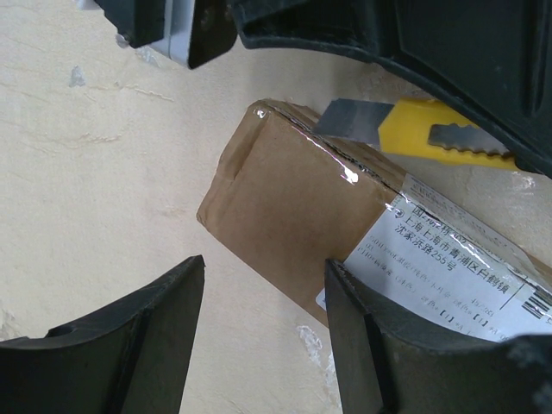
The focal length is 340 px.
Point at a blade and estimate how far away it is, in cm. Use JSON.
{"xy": [351, 120], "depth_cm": 14.0}
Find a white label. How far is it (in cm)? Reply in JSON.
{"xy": [410, 258], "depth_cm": 13.6}
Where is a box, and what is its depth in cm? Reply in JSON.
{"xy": [296, 198], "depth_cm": 15.0}
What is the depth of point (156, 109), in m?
0.251
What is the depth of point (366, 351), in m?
0.080
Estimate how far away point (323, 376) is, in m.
0.245
